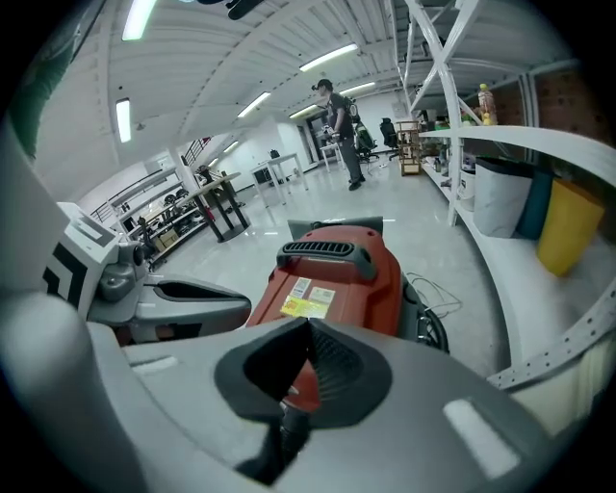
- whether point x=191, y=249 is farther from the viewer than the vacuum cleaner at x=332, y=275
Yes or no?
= yes
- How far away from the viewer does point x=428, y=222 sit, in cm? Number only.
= 86.6
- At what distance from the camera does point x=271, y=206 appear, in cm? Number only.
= 264.2
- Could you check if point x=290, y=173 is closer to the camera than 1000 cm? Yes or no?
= yes
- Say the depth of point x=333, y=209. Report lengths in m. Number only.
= 1.601
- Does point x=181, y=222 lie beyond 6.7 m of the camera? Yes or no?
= no
